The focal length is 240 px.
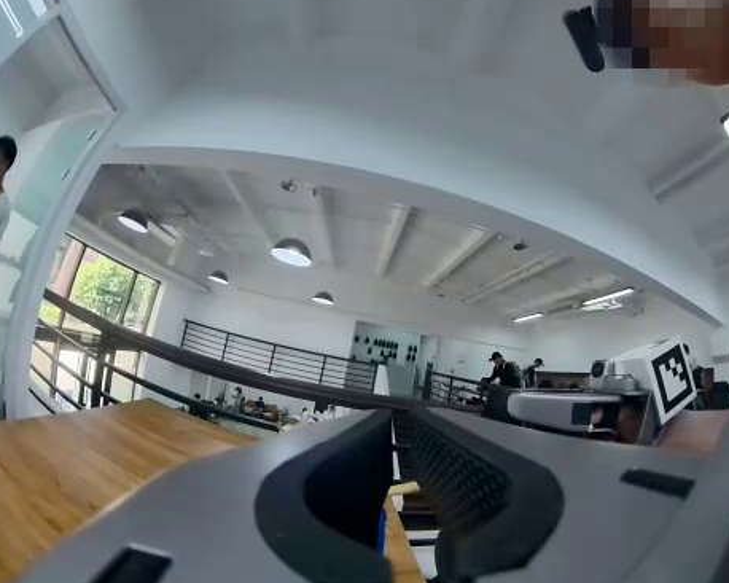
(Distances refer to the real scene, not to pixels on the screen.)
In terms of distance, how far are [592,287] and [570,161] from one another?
4.082 meters

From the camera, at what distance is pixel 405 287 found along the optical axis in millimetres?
6688

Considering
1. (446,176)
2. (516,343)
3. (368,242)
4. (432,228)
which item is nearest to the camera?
(446,176)

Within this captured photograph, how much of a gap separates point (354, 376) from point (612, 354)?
21.395 feet

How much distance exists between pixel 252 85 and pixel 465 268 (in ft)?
16.977

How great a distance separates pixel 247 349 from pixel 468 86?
721.2 centimetres

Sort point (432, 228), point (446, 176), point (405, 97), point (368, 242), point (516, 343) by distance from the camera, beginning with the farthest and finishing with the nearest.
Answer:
point (516, 343)
point (368, 242)
point (432, 228)
point (405, 97)
point (446, 176)

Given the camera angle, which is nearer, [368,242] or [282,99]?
[282,99]

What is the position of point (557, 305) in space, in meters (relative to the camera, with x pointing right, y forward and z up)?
(4.706, 4.793, -0.367)

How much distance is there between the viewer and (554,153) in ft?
5.095

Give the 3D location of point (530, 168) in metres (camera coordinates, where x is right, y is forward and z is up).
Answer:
(1.257, 1.455, 0.956)

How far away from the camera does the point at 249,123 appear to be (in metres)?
1.373

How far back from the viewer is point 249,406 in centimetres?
708.7

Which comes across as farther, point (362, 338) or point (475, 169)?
point (362, 338)

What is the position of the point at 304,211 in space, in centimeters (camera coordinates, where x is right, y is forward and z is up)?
(-117.9, 451.9, 155.2)

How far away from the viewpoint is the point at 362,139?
137.3cm

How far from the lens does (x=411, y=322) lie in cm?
641.3

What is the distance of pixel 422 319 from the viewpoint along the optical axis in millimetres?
6455

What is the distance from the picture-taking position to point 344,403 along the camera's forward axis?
42.31 inches

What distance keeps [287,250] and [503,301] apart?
18.961 feet

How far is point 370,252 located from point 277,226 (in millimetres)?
2227

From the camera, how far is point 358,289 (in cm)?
662.1

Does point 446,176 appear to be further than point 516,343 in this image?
No
